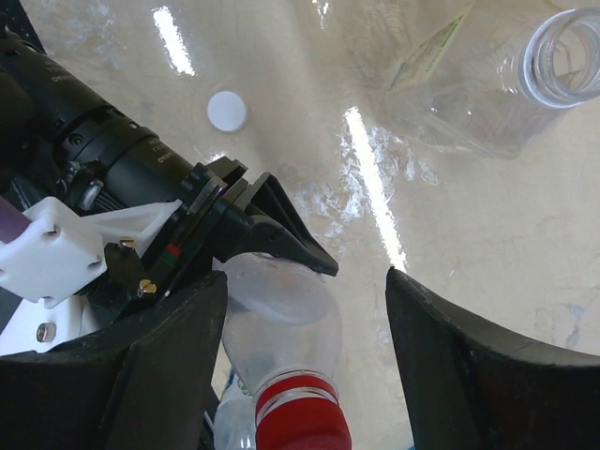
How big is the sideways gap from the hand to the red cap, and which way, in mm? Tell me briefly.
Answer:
2 millimeters to the right, approximately.
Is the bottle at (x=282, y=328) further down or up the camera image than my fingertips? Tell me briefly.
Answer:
The bottle at (x=282, y=328) is further down in the camera image.
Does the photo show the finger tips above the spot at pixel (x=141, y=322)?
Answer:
Yes.
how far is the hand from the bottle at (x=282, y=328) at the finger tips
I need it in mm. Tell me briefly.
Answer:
Approximately 28 millimeters.
